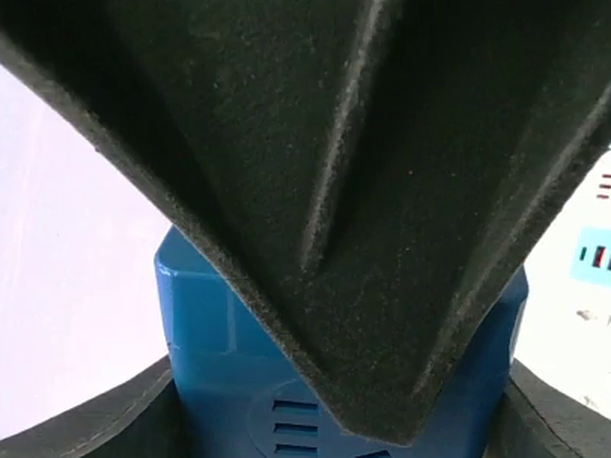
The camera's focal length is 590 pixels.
If this image were mirrored left-to-right, would the white power strip @ (x=602, y=255) then be to the left or right of the blue cube adapter @ (x=265, y=439)?
Answer:
left
A hand sweeping in sideways from the right side of the frame would come level with which one first, the white power strip @ (x=602, y=255) or the blue cube adapter @ (x=265, y=439)?
Answer:
the white power strip
A rope from the camera is just long enough to reach the white power strip @ (x=602, y=255). Would it reach the blue cube adapter @ (x=265, y=439) too?
Answer:
yes
